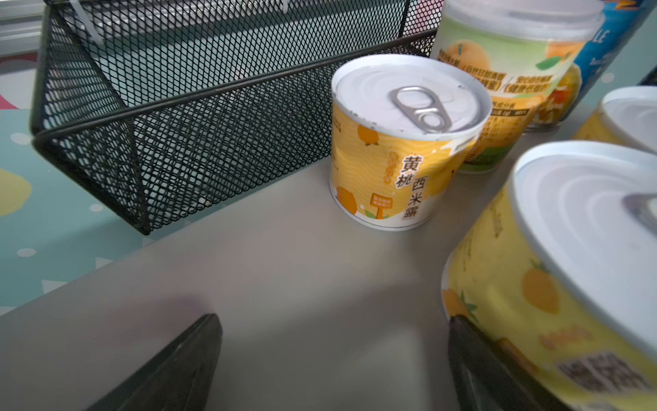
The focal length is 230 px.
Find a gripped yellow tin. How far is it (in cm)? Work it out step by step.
Location: (411, 109)
Opposite edges: (332, 141), (473, 143)
Size in the image = sqrt((473 - 332)^2 + (143 - 141)^2) = 141 px
Real size: about 6.4 cm
Distance = focal length * real size / size in the image = 230 * 6.4 / 141 = 10.4 cm
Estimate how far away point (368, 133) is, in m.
0.096
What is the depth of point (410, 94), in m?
0.110
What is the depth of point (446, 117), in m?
0.098
